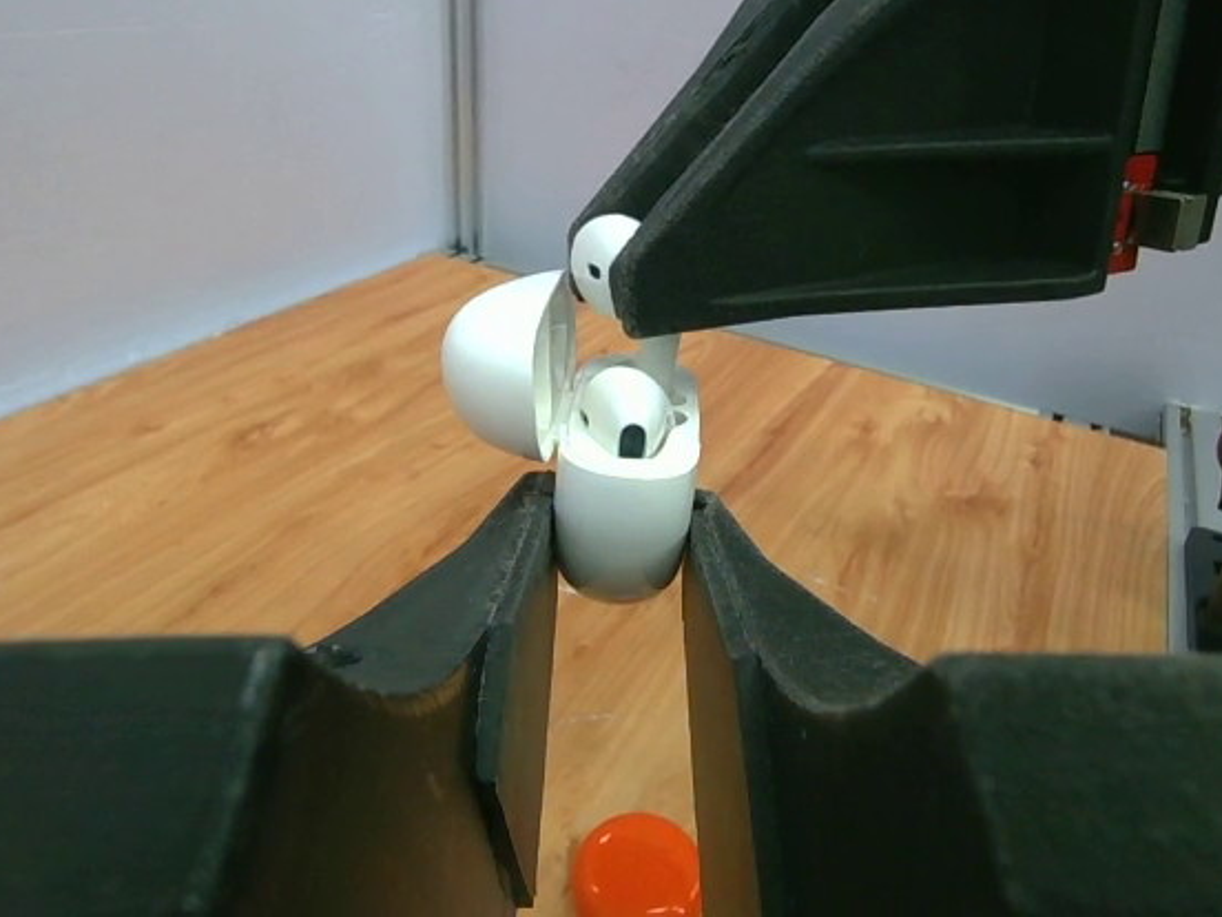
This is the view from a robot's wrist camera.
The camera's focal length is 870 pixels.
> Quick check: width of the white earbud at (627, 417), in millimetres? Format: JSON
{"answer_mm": 15}
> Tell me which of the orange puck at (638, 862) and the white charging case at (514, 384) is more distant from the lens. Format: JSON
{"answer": "orange puck"}
